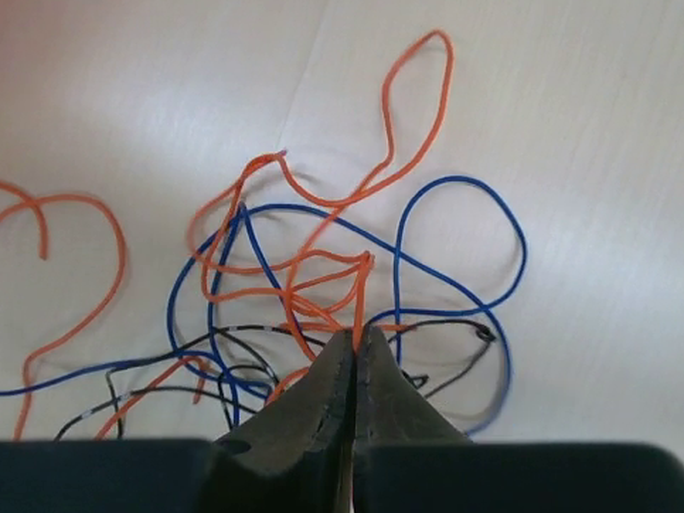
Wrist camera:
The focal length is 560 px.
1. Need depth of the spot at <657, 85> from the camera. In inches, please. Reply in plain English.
From the viewpoint of this photo, the spot at <657, 85> is 7.6 in away.
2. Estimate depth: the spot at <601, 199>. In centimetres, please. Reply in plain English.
Measured from the camera, the spot at <601, 199> is 19.5 cm away.
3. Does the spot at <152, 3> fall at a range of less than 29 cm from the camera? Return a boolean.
True
